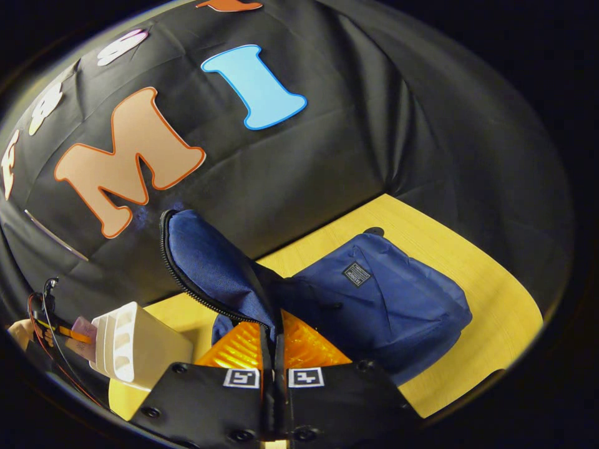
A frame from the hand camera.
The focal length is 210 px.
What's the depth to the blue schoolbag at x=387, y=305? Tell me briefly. About 26.1 cm.
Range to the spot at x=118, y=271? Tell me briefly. 41.7 cm from the camera.
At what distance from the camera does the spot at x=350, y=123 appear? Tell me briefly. Looks like 43.2 cm.
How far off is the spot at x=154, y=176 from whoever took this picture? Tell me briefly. About 34.9 cm from the camera.
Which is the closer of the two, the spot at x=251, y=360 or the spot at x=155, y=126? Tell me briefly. The closer one is the spot at x=251, y=360.
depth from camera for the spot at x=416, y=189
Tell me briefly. Roughly 57.8 cm from the viewpoint.
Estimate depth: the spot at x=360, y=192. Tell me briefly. Roughly 54.7 cm.
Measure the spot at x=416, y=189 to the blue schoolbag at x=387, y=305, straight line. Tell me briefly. It comes to 48.9 cm.
